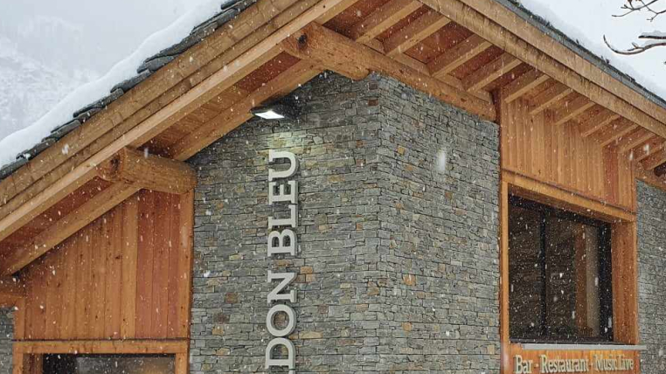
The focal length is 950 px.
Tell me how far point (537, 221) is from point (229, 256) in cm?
410

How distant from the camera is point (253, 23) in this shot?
689cm

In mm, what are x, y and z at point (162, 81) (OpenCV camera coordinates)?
(-1260, -780, 7381)

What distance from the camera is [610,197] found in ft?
33.3

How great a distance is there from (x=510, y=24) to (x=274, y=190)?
2.30 meters

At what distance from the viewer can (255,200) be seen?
782 cm

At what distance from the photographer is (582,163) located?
31.8 ft

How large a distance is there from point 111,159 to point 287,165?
1373 mm

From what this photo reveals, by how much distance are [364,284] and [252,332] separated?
117 cm

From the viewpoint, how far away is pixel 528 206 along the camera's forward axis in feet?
32.8

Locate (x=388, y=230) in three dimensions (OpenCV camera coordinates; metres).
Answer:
(0.42, 0.32, 7.09)

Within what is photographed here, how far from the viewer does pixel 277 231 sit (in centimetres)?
759

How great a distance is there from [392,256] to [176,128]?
7.04 ft

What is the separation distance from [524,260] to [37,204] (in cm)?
594

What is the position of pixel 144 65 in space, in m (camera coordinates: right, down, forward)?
(-1.41, -0.91, 7.52)

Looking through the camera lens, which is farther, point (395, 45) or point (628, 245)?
point (628, 245)

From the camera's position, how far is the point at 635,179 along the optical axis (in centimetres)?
1085

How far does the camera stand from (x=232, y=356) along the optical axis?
25.4ft

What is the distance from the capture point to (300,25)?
6.66 meters

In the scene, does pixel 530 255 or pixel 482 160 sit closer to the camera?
pixel 482 160

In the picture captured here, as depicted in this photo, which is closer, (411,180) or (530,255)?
(411,180)
